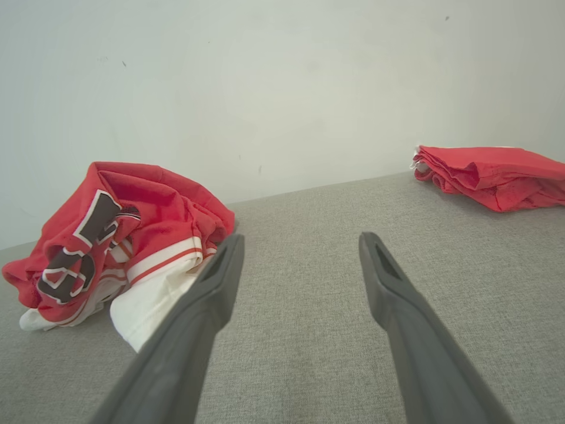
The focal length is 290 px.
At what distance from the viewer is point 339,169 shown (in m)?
0.599

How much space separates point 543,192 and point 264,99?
0.465 meters

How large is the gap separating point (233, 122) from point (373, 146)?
0.923 feet

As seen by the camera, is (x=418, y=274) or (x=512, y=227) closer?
(x=418, y=274)

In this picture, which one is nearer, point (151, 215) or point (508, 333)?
point (508, 333)

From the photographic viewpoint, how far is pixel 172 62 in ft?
1.824

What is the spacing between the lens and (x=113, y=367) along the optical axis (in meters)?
0.223

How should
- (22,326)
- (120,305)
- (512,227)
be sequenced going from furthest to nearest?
(22,326)
(512,227)
(120,305)

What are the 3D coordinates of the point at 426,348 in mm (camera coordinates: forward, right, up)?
(61, 34, -32)

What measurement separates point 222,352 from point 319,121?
1.541 ft

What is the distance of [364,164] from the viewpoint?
23.18 inches

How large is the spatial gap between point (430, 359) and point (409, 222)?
0.845ft

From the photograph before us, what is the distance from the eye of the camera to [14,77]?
0.598 meters

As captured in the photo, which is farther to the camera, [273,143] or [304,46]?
[273,143]

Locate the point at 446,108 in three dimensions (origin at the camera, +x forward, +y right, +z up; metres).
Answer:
(0.528, 0.316, 0.199)

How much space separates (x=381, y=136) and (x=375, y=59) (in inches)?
5.40

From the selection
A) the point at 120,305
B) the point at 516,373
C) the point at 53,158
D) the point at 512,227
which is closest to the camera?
the point at 516,373

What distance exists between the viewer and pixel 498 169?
0.801 feet

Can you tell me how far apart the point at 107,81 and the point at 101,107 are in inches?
2.07

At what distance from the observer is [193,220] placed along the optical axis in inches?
10.75

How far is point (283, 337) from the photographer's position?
207 millimetres

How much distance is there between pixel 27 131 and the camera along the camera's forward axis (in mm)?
640

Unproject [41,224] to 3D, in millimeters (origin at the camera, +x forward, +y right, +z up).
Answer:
(730, -579, -30)
